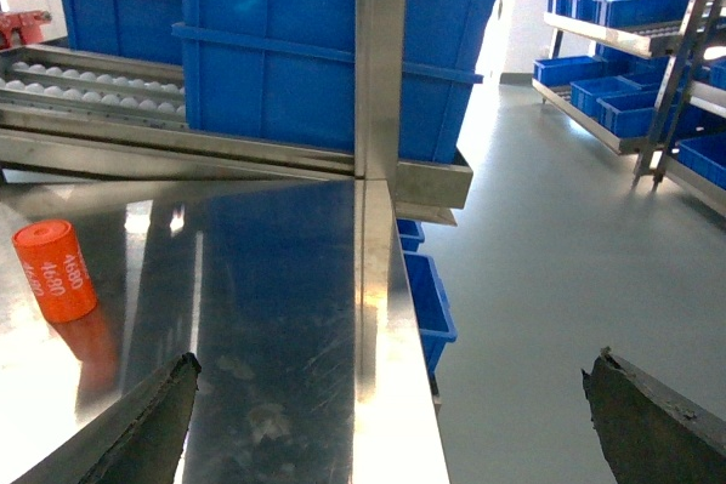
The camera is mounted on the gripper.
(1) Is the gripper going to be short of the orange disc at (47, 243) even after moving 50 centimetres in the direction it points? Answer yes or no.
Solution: no
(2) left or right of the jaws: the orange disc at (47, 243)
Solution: Pretty sure it's left.
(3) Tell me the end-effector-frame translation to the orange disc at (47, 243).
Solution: You'd move 26.1 centimetres left, 12.1 centimetres down and 27.9 centimetres forward.
